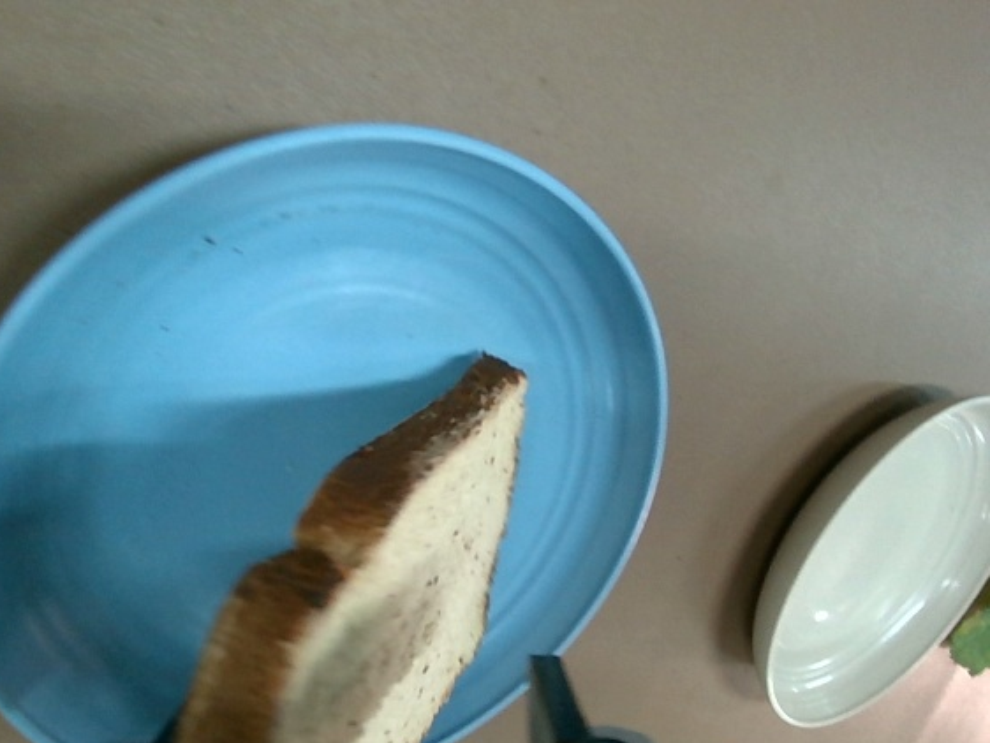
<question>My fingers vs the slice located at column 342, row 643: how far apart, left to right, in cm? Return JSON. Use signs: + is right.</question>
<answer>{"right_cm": -0.5}</answer>
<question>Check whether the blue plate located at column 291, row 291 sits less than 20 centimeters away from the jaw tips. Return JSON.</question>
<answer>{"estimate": true}</answer>
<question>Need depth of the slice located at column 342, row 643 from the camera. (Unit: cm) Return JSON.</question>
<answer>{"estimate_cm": 12.0}</answer>
